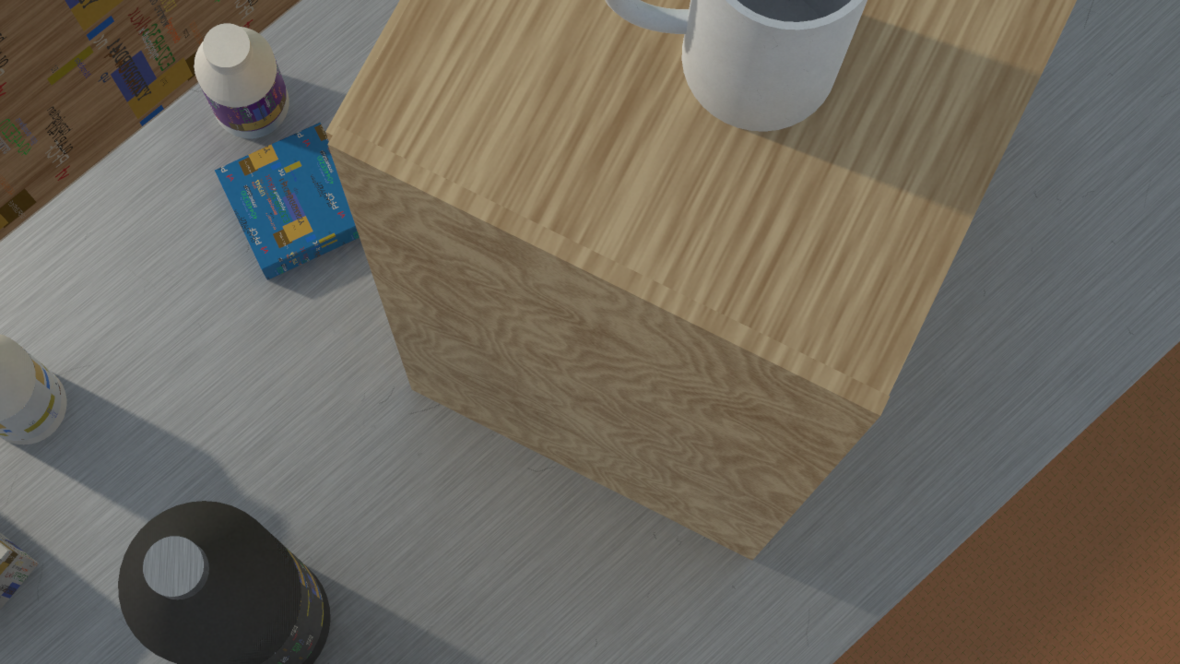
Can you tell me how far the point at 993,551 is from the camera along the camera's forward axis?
2.232 metres

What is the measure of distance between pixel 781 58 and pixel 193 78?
1572 millimetres

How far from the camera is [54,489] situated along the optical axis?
1.289m

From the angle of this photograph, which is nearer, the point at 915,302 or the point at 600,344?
the point at 915,302

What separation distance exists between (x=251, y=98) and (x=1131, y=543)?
1336mm

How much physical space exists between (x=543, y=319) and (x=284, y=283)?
1.453 ft

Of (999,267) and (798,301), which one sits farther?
(999,267)

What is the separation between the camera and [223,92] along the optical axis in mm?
1270

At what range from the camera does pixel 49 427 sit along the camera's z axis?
128.3 centimetres

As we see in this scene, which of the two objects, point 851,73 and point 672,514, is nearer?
point 851,73

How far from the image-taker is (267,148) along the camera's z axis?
4.320 ft

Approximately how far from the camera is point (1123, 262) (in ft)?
4.394

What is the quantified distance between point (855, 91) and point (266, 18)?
1503 mm

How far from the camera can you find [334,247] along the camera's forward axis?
1326 millimetres

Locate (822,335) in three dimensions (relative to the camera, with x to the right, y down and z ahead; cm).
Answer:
(9.5, 0.1, 79.8)

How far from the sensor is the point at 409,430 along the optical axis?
4.273ft

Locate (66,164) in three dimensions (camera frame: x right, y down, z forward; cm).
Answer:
(-57.4, -18.3, 214.7)

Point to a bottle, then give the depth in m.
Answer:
[220,590], 1.001 m
